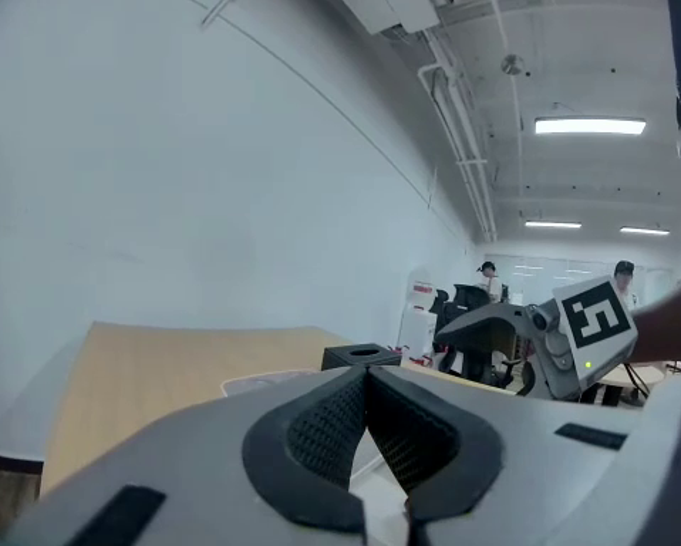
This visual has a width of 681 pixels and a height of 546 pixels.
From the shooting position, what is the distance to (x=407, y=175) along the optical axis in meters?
1.92

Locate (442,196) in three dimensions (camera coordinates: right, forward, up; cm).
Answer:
(145.5, 274.0, 109.4)

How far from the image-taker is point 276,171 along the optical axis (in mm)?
981

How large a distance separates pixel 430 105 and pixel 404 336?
2.91 m

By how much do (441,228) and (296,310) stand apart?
8.012 ft

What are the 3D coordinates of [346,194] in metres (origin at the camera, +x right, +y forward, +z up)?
(0.031, 1.350, 0.518)

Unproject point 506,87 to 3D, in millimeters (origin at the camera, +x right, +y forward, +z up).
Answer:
(1914, 1558, 2209)

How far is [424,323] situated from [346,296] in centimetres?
100.4

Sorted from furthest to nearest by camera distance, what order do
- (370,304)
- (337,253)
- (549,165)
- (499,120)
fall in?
(549,165) > (499,120) > (370,304) > (337,253)

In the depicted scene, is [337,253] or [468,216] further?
[468,216]

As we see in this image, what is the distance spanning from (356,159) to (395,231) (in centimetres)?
75.9

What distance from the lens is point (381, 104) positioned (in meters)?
1.49

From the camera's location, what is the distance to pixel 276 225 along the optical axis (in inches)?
40.49

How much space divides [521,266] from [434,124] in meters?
3.81

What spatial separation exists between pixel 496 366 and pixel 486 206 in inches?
111.58

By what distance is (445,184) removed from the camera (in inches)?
109.37

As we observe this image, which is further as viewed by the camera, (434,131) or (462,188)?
(462,188)

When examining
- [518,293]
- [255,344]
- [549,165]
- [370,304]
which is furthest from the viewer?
[518,293]

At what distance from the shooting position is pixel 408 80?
1.76 metres

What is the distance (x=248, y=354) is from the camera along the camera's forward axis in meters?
0.66

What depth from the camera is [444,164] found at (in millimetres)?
2687

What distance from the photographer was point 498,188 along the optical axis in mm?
3752
